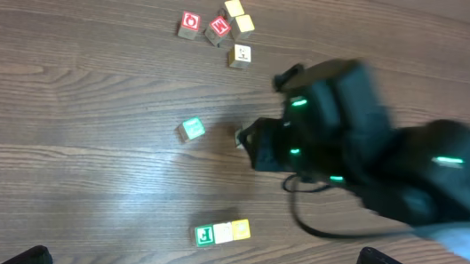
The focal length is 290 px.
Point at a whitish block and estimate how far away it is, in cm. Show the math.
Pixel: (242, 23)
Endpoints: (231, 30), (252, 23)
Span in pixels = √((252 - 231)² + (30 - 23)²) = 22 px
Real span ≈ 3.9 cm
Depth = focal length · real span / span in pixels = 290 · 3.9 / 22 = 51.4 cm
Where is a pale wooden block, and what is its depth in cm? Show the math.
Pixel: (219, 28)
Endpoints: (208, 38), (225, 21)
Span in pixels = √((225 - 208)² + (38 - 21)²) = 24 px
Real span ≈ 4.0 cm
Depth = focal length · real span / span in pixels = 290 · 4.0 / 24 = 48.3 cm
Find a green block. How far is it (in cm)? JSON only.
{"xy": [203, 231], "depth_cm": 44.3}
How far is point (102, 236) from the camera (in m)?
0.428
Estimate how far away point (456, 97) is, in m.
0.710
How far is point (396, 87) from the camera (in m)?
0.652
